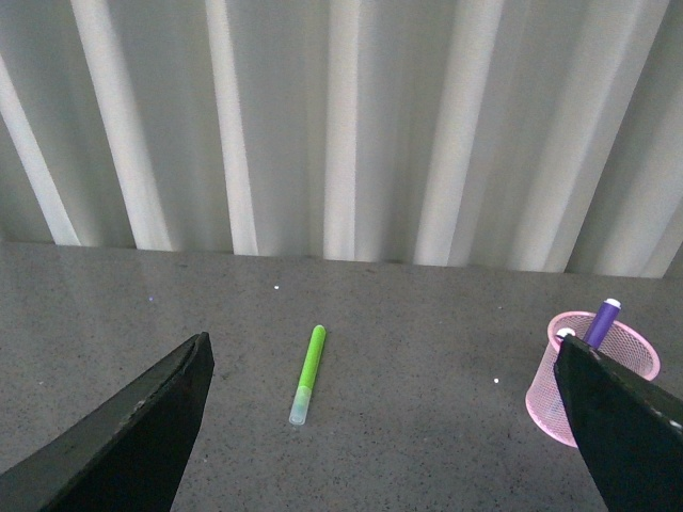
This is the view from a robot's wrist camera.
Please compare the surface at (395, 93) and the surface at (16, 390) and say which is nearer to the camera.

the surface at (16, 390)

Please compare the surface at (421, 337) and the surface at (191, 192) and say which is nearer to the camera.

the surface at (421, 337)

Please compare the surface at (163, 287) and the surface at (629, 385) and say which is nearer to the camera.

the surface at (629, 385)

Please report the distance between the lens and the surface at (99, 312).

0.543 m

